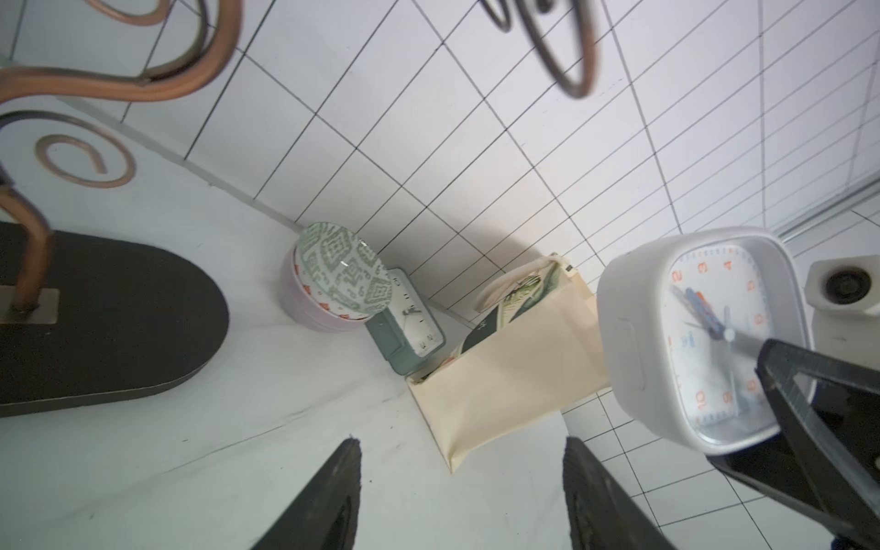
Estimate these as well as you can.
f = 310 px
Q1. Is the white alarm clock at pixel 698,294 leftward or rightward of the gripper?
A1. right

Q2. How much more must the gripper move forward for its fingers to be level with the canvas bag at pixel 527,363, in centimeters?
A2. 23.7

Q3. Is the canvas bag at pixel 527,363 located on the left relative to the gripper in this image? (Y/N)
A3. N.

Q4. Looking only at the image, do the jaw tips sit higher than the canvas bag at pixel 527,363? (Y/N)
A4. N.

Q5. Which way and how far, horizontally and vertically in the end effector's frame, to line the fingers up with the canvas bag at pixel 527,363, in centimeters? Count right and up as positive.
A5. [9.0, -17.8]

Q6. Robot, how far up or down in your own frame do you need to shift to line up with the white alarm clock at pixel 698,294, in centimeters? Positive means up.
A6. 0.9

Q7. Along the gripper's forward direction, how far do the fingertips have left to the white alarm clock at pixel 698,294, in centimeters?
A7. 7.3

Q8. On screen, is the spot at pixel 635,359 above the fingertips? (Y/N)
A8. Y.

